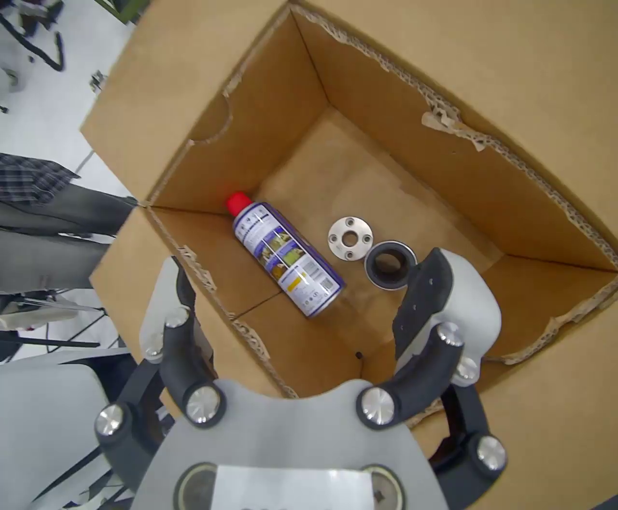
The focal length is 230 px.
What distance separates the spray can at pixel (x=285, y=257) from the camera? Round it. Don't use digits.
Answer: Twenty-eight centimetres
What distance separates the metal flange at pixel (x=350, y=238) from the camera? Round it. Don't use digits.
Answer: Thirty centimetres
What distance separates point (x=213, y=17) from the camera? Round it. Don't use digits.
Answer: Nineteen centimetres
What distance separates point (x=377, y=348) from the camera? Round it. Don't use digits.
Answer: Thirty-one centimetres
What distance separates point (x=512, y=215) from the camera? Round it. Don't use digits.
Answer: Eighteen centimetres
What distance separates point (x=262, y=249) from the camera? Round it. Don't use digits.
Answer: Twenty-nine centimetres
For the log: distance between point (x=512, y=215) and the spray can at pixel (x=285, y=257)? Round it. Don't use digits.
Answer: Twenty-two centimetres
